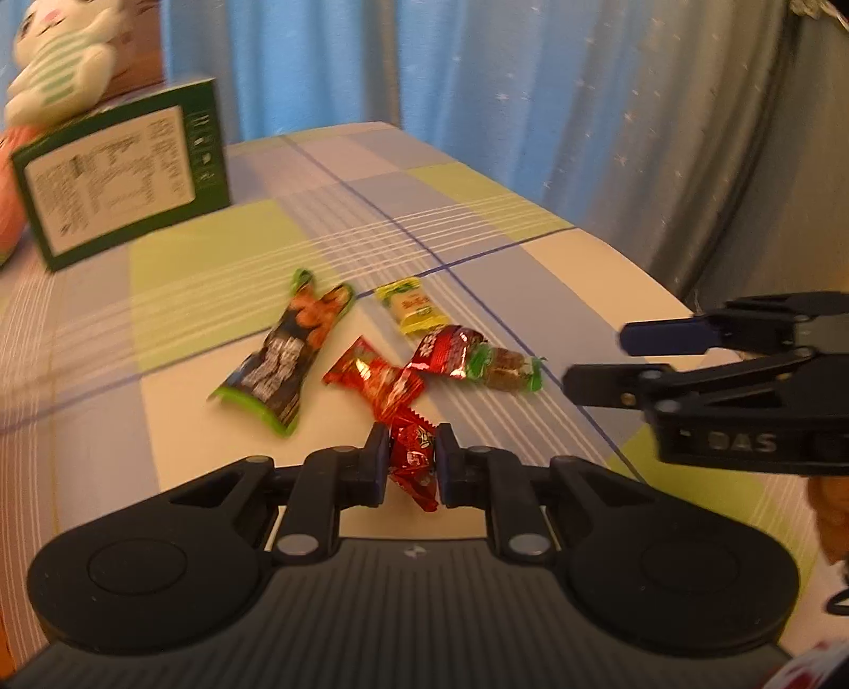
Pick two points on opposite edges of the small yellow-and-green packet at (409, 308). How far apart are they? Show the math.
Physical span ≈ 2.7 cm
Endpoints: (393, 320), (427, 295)
Apparent span = √((427 − 393)² + (320 − 295)²) = 42 px
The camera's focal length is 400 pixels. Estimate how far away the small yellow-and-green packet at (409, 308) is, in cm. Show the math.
Depth = focal length × physical span ÷ apparent span = 400 × 2.7 ÷ 42 = 25.7 cm
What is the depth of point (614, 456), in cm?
18.6
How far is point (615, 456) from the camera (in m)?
0.186
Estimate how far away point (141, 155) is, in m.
0.253
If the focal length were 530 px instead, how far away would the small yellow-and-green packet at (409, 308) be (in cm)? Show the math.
Depth = focal length × physical span ÷ apparent span = 530 × 2.7 ÷ 42 = 34.1 cm
